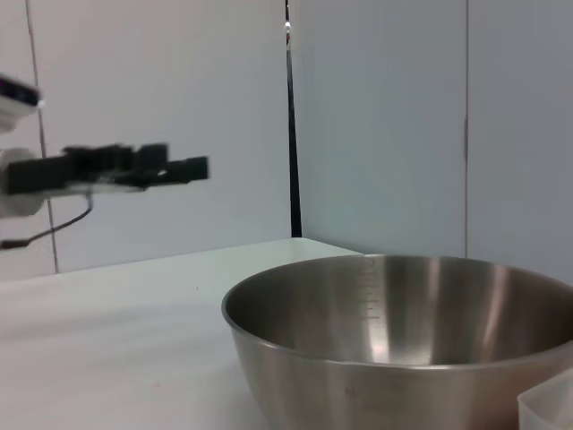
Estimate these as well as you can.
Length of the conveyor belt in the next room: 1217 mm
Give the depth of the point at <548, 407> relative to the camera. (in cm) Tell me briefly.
Looks like 25.8 cm.
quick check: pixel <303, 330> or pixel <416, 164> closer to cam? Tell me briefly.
Pixel <303, 330> is closer.
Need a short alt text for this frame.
A metal bowl on a white surface with pale panels behind it and a blurry dark device at the left.
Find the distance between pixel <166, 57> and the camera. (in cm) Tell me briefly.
The depth is 86.1 cm.
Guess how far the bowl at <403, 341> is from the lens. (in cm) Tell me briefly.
The depth is 44.5 cm.
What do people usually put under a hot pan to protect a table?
A trivet
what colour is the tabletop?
White
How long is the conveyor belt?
1217 mm
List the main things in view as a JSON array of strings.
["metal bowl", "white tabletop", "pale wall panels", "blurry black and white device", "thin dark cable", "edge of a whitish object"]
